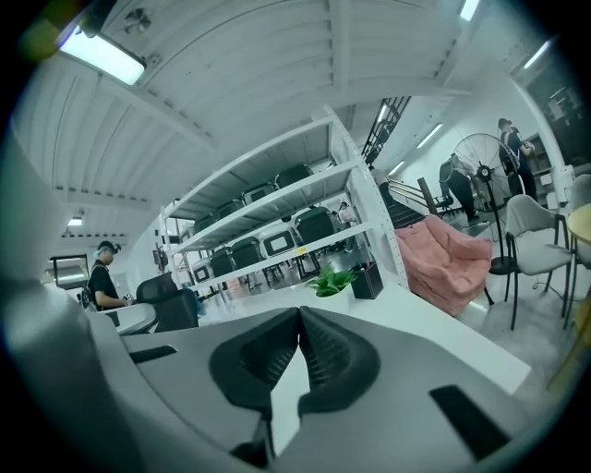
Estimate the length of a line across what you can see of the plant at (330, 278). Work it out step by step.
Actual size ≈ 9.0 cm
Opposite edges: (323, 270), (340, 291)
Size in the image = √((340 - 323)² + (291 - 270)²) = 27 px
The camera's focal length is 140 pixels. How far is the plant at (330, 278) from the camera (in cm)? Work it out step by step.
Distance from the camera = focal length · actual size / size in the image = 140 · 9.0 / 27 = 46.7 cm
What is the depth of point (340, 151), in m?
1.33
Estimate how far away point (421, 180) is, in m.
2.93
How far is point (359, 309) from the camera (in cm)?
44.1
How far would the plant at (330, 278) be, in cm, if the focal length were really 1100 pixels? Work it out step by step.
Distance from the camera = focal length · actual size / size in the image = 1100 · 9.0 / 27 = 366.7 cm
